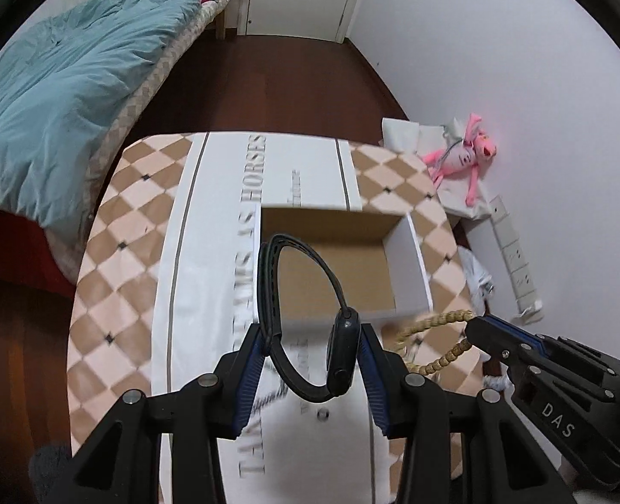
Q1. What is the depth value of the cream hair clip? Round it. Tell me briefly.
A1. I can't answer that: there isn't a cream hair clip in the photo.

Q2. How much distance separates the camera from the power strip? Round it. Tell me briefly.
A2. Depth: 0.67 m.

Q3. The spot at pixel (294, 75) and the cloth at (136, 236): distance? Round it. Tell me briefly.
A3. approx 1.50 m

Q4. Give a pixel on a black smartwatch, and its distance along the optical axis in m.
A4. (344, 352), 0.11 m

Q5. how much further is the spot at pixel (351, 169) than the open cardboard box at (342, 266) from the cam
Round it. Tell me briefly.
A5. Depth difference is 0.08 m.

